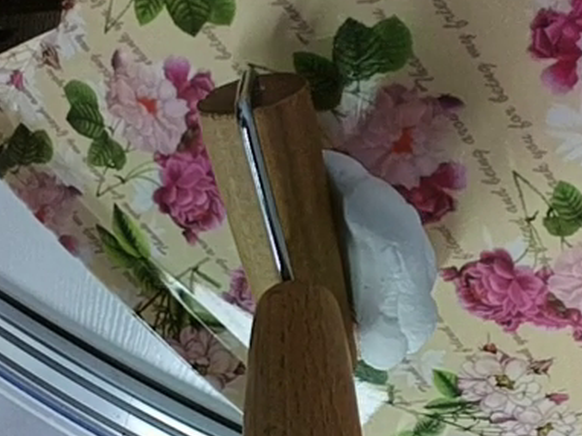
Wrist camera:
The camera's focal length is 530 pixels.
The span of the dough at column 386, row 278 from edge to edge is 0.9 in.
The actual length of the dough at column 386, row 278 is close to 2.1 in.
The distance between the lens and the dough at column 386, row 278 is 5.5 in.
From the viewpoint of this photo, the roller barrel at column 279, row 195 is 4.9 in away.
